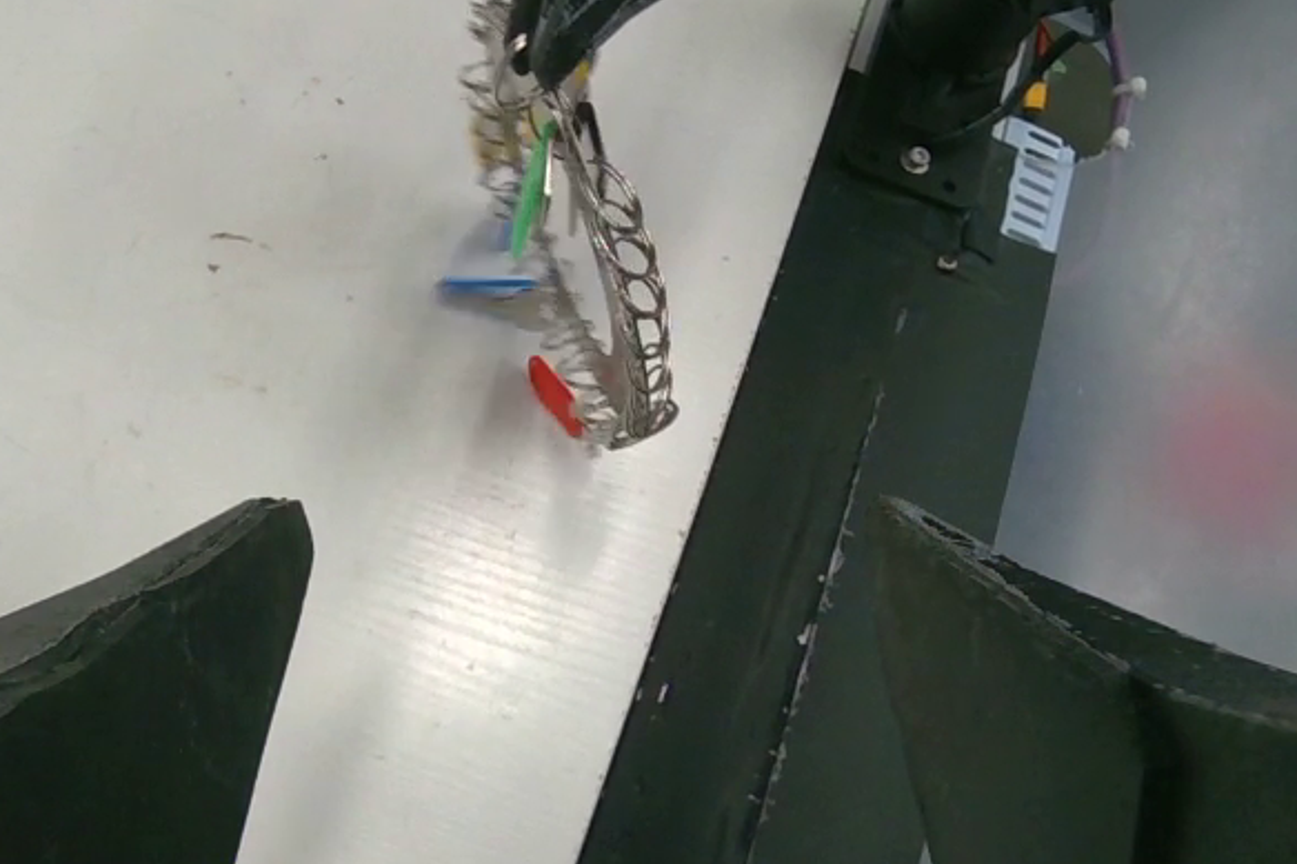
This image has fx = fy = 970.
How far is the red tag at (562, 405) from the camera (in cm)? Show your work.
True size ≈ 3.8 cm
Opposite edges: (529, 360), (582, 432)
Size in pixels = sqrt((582 - 529)^2 + (432 - 360)^2) = 89 px
Depth = focal length * true size / size in pixels = 970 * 3.8 / 89 = 41.4 cm
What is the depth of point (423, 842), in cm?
35.7
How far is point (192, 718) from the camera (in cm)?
10.8
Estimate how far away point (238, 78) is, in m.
0.444
